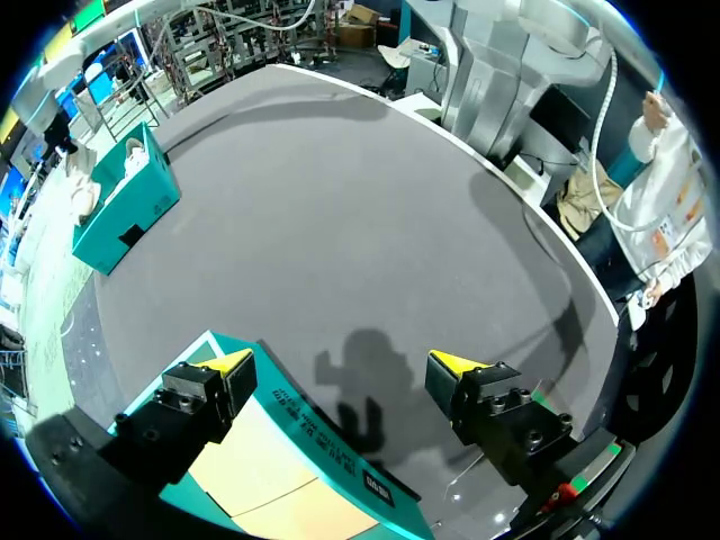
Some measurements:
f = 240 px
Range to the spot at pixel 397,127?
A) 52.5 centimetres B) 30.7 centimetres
A) 52.5 centimetres
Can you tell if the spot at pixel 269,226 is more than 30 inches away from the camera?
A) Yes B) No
B) No
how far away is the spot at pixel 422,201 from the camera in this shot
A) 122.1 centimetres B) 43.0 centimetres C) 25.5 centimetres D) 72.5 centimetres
B) 43.0 centimetres
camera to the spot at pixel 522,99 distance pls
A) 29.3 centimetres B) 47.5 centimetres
B) 47.5 centimetres
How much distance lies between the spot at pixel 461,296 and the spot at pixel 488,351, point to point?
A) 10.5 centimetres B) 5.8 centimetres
A) 10.5 centimetres
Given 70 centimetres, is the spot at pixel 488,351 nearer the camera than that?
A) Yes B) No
A) Yes
